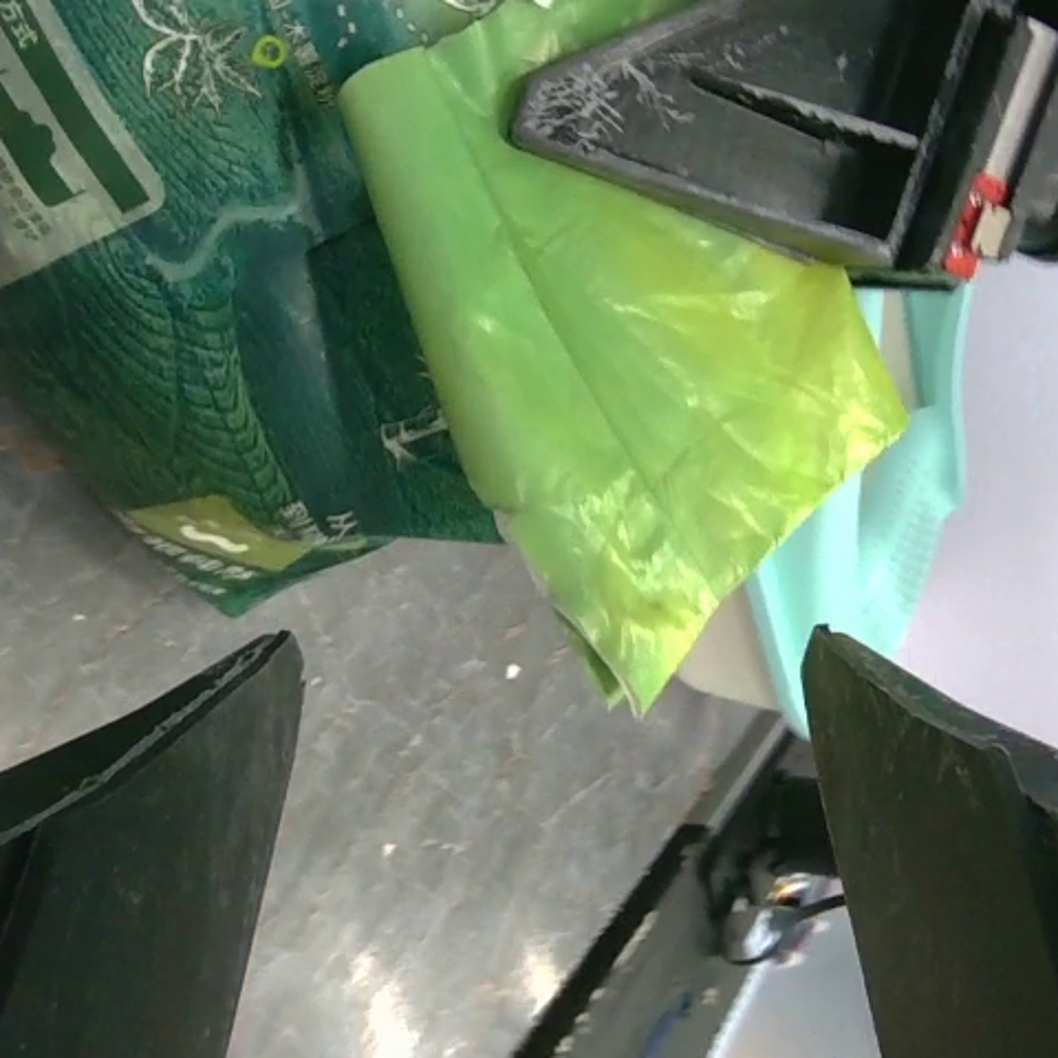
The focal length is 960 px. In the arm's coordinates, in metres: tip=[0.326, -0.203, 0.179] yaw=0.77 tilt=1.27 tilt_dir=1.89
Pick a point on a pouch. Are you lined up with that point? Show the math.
Pouch: pixel (144, 265)
Where the gripper would land, going straight down: (19, 662)
Error right in the picture ≈ -0.023 m (as if seen from straight overhead; perspective puts the point's pixel right of the landing spot)
Error up in the picture ≈ 0.078 m
Picture right, in the arm's axes = (cos(yaw), sin(yaw)) = (cos(0.77), sin(0.77)) = (0.718, 0.696)
Picture up, in the arm's axes = (-sin(yaw), cos(yaw)) = (-0.696, 0.718)
Move = error right × picture right + error up × picture up = -0.023 × (0.718, 0.696) + 0.078 × (-0.696, 0.718) = (-0.071, 0.040) m
Goal = tip + move = (0.326, -0.203) + (-0.071, 0.040) = (0.255, -0.163) m
Distance to move = √((-0.071)² + 0.040²) = 0.081 m
Lined up (within 0.02 m)? 0.081 ≥ 0.02, so no
